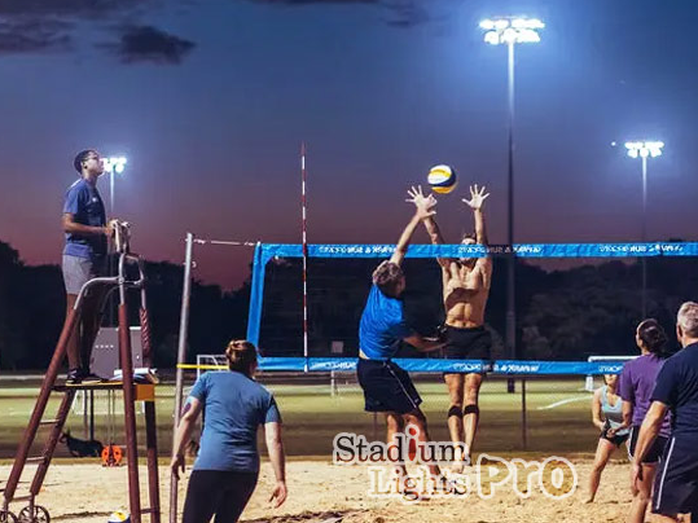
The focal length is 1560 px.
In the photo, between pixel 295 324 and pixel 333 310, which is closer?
pixel 295 324

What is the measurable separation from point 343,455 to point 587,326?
128ft

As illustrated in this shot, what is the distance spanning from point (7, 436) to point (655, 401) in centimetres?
1959

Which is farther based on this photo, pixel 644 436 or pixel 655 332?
pixel 655 332

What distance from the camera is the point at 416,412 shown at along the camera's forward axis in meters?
12.6

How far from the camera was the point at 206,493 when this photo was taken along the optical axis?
8766 millimetres

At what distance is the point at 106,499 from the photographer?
49.8ft

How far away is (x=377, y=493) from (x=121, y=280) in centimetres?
391

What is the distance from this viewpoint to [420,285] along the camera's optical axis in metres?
44.6

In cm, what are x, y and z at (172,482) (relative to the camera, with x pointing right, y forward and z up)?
(-131, 1172, -164)

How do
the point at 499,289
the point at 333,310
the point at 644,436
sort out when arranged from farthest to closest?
the point at 499,289, the point at 333,310, the point at 644,436

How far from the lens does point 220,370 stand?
9889 millimetres

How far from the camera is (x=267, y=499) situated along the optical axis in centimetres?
1480

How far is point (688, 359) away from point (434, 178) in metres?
6.68

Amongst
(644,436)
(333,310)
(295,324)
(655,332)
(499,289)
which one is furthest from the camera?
(499,289)

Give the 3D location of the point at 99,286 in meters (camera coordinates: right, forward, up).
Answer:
(-1.99, 12.57, -0.20)

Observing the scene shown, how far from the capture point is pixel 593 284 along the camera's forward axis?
2387 inches

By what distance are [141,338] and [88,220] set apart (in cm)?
106

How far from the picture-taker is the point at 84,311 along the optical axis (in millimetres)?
12653

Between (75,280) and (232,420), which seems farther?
(75,280)

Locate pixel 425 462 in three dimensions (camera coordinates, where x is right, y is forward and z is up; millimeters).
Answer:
(650, 13246, -1714)

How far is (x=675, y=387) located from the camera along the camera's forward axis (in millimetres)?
8444

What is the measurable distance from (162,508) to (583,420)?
16.8m
